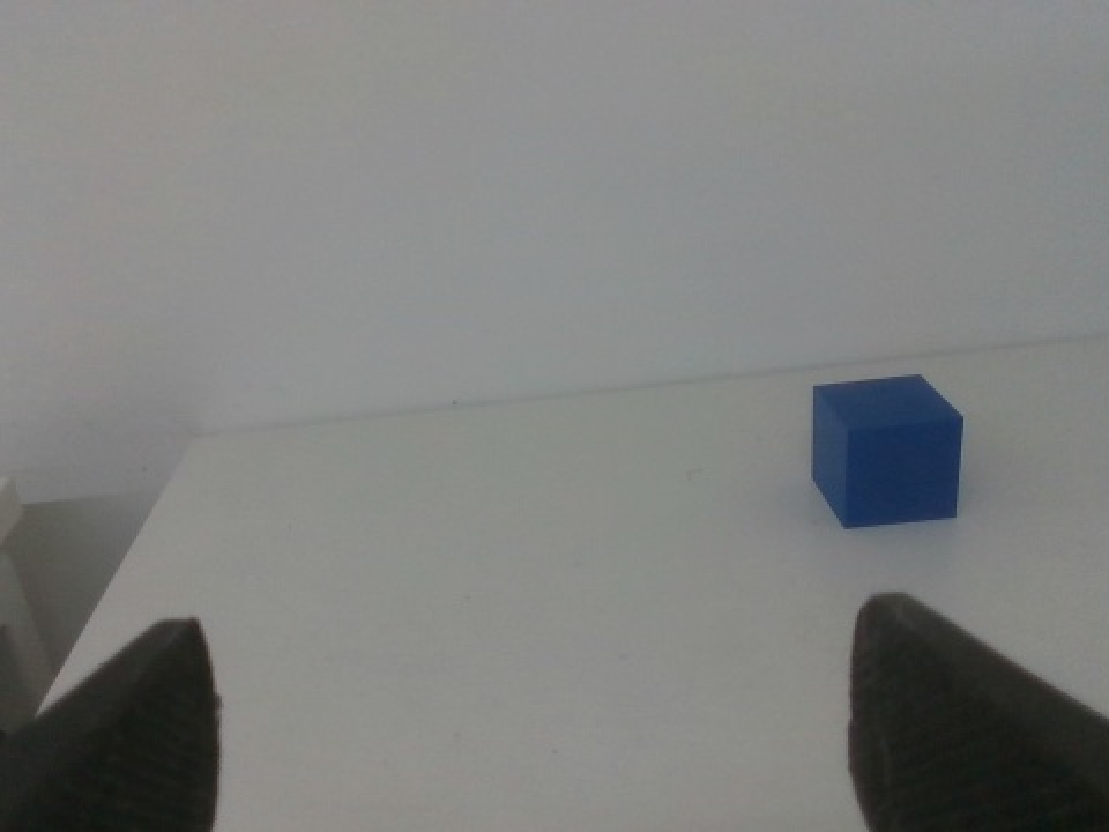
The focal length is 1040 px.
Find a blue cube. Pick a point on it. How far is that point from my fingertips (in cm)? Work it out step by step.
Where the fingertips would meet: pixel (542, 689), depth ~ 11.9 cm
Blue cube: pixel (886, 424), depth ~ 45.8 cm
Ahead = object depth - fingertip depth = 45.8 - 11.9 = 33.9 cm
Right of the fingertips ~ 16.1 cm
Down from the fingertips ~ -2.8 cm
Straight-line distance = sqrt(ahead**2 + right**2 + down**2) = sqrt(33.9**2 + 16.1**2 + (-2.8)**2) = 37.6 cm
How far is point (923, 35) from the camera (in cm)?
56.9
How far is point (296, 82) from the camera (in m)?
0.568
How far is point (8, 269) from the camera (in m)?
0.606
